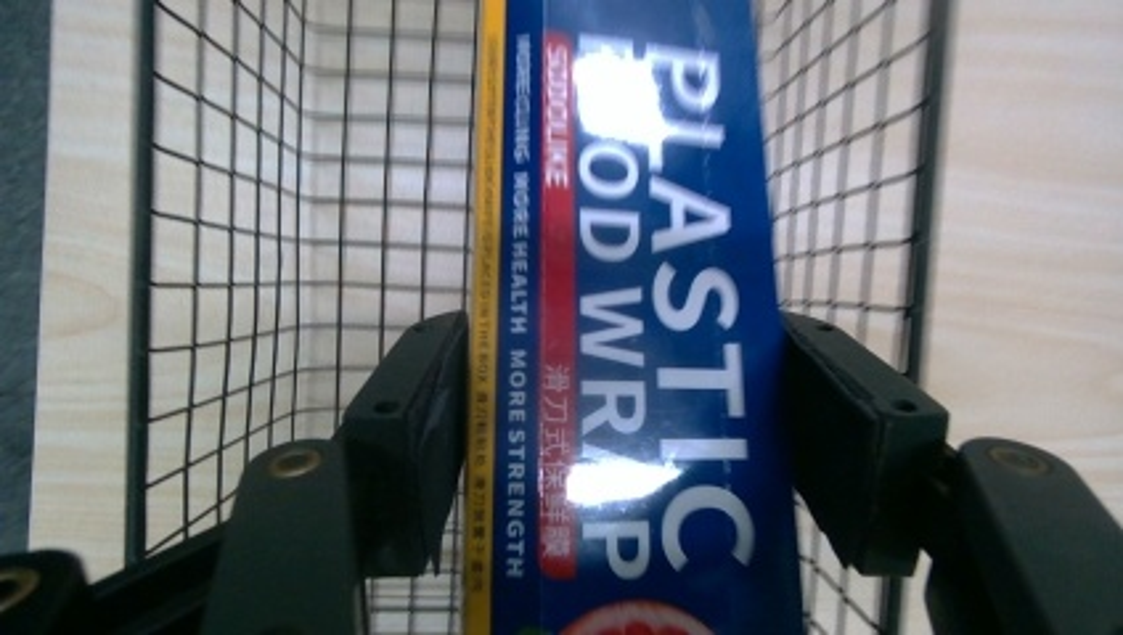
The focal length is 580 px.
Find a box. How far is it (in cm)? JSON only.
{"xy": [629, 527], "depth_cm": 6.9}
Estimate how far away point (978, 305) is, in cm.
19.7
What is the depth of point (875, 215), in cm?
19.2
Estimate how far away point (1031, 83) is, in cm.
19.3
